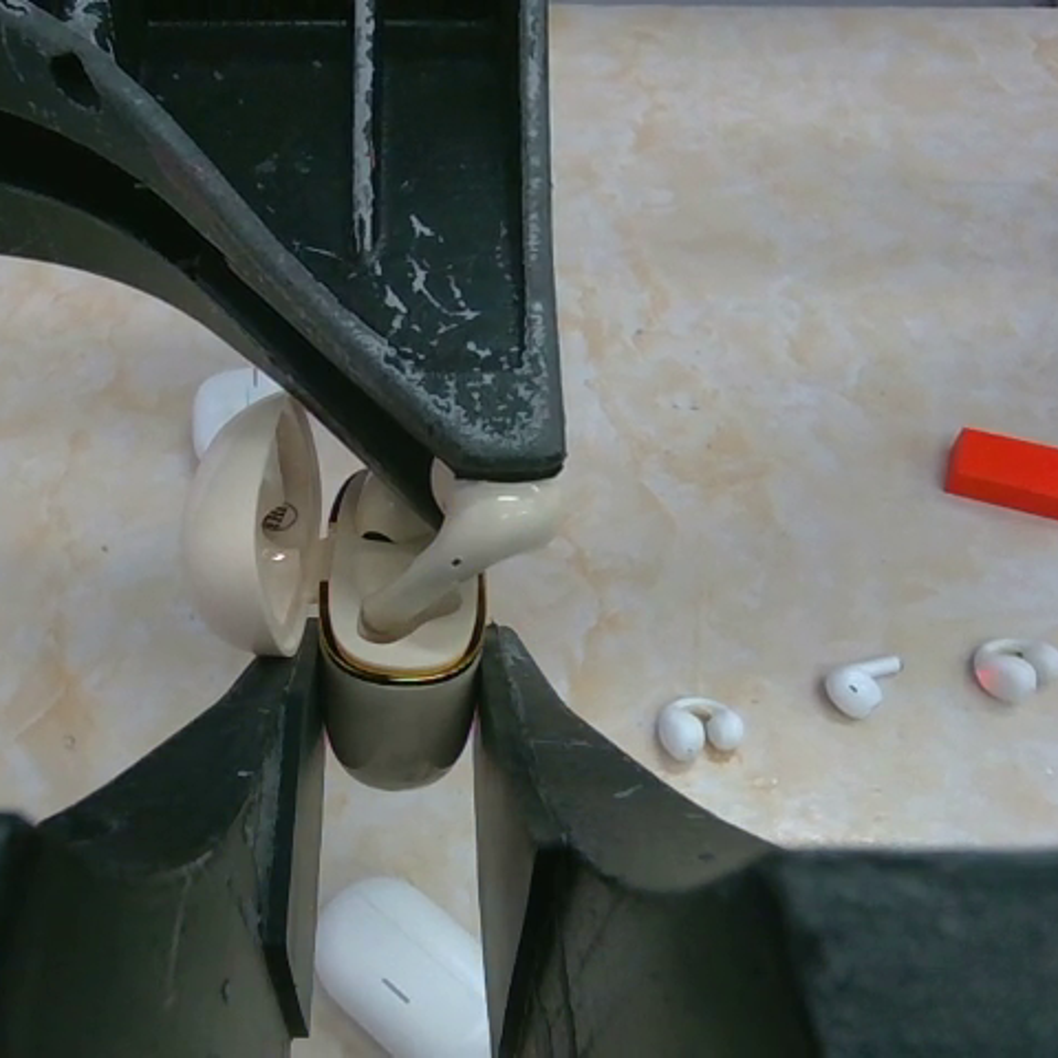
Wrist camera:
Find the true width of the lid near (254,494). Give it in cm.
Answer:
approx. 1.7 cm
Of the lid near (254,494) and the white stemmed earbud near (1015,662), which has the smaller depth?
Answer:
the lid
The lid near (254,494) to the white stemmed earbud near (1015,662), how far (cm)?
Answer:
approx. 31.0 cm
